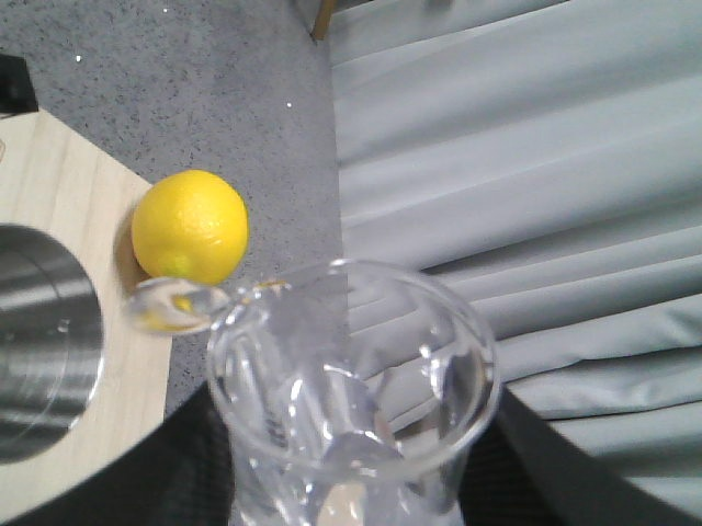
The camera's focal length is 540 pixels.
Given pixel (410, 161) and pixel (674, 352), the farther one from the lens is pixel (410, 161).
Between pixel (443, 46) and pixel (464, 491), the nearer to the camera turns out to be pixel (464, 491).
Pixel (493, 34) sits 71.7 centimeters from the camera.
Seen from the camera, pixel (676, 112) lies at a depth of 61.7 centimeters.
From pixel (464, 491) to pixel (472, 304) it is 49.9 centimeters.
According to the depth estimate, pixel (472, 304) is 59.1 centimeters from the camera.
